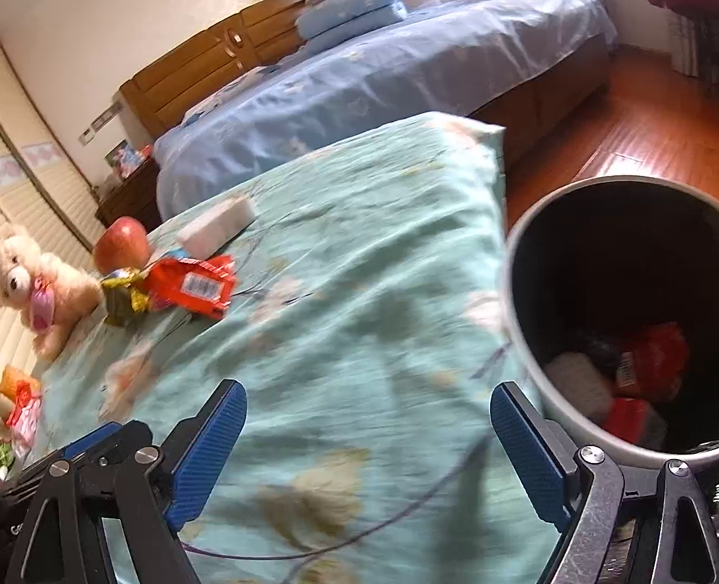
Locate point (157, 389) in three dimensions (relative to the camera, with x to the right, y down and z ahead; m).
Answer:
(-0.150, 0.072, 0.218)

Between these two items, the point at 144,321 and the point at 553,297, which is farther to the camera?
the point at 144,321

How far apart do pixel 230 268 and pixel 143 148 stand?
237.5cm

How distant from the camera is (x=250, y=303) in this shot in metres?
0.23

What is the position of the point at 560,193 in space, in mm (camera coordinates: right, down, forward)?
(135, -66, 198)

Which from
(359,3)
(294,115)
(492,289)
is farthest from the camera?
(359,3)

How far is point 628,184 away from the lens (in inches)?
7.19

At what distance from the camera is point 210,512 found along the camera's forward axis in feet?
0.45

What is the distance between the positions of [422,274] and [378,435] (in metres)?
0.08

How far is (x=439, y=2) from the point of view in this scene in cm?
158.4

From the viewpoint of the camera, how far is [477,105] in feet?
2.28

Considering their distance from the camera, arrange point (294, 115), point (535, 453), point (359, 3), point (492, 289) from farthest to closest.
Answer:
point (359, 3)
point (294, 115)
point (492, 289)
point (535, 453)

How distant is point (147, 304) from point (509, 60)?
93.1 cm

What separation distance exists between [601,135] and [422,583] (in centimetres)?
134.8

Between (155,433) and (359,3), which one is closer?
(155,433)

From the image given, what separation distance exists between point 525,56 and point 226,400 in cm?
103.9

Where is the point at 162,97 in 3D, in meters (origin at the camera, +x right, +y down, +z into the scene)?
(-1.354, -1.320, 1.803)

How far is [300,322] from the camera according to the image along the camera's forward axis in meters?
0.20

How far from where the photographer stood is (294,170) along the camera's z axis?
364 millimetres

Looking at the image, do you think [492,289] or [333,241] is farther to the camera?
[333,241]

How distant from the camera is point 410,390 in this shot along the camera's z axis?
139 mm

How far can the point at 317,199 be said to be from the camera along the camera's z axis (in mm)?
292

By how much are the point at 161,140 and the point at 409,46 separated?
179.6cm
